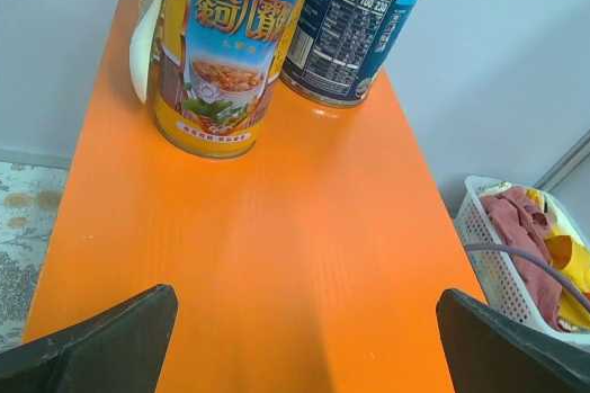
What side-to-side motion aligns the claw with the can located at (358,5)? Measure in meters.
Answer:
Around 0.034 meters right.
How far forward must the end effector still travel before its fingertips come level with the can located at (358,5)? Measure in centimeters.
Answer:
About 21.6 centimeters along the axis.
